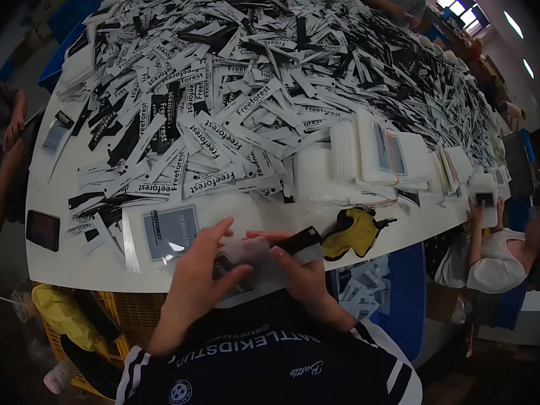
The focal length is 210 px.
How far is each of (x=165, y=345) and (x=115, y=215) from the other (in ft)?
0.826

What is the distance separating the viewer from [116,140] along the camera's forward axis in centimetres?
31.8

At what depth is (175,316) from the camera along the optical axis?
0.209m

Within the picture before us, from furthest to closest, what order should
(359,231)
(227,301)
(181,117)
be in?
1. (359,231)
2. (181,117)
3. (227,301)

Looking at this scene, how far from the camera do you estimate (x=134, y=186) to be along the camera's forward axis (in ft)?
1.044

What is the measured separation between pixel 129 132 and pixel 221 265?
1.011 feet

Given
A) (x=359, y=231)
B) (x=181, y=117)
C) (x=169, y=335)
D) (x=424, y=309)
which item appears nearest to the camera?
(x=169, y=335)

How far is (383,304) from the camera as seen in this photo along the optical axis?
0.785 metres

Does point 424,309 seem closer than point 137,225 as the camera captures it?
No

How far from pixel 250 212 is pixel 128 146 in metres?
0.268

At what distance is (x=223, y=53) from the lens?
13.93 inches

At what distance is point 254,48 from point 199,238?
0.402 m

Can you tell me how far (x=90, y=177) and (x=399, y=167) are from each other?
24.77 inches

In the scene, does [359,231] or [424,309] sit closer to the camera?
[359,231]

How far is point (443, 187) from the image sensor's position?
34.9 centimetres

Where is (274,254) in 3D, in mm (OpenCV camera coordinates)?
(5, 60, 234)

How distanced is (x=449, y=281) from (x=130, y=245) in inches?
43.65

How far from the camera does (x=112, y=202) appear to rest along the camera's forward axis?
0.315 metres

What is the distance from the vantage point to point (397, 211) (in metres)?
0.460

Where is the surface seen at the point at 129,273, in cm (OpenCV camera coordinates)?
(-26.8, 13.6, 31.2)

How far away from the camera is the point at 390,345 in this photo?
0.234 m

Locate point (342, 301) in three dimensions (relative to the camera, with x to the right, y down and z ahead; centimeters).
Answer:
(30.4, 41.4, 75.5)

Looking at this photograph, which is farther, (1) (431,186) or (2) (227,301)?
(1) (431,186)
